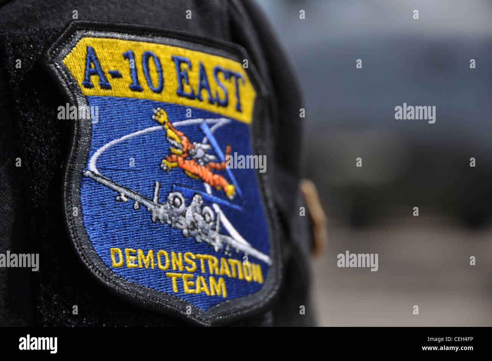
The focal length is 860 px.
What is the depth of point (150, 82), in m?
0.27
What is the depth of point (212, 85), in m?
0.29
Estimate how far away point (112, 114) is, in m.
0.27
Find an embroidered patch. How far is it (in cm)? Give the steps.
Position in the image: (167, 169)
Edges: (121, 26), (219, 322)
Size in pixels = sqrt((219 - 121)**2 + (322 - 26)**2) = 312 px
Physical size ~ 9.8 cm
Distance from the camera = focal length * physical size / size in pixels = 860 * 9.8 / 312 = 27.0 cm
